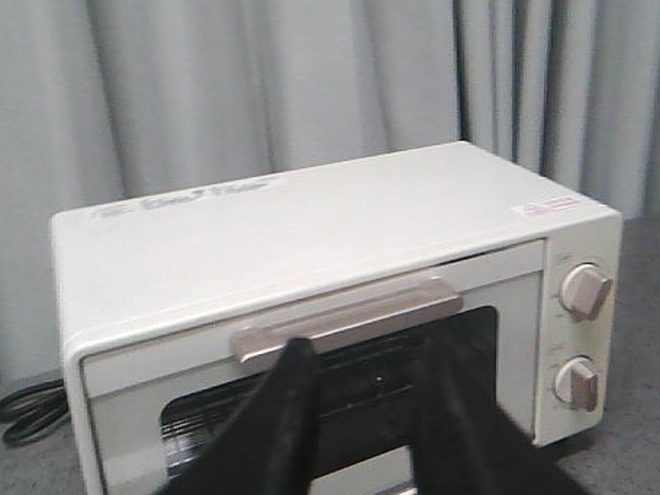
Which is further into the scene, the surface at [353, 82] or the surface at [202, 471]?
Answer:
The surface at [353, 82]
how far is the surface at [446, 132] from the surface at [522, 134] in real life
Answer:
Roughly 12.4 centimetres
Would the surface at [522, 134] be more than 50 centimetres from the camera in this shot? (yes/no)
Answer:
Yes
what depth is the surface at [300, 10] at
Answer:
Roughly 70.8 centimetres
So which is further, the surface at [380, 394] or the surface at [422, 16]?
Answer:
The surface at [422, 16]
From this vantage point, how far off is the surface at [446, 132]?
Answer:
Roughly 85.4 centimetres
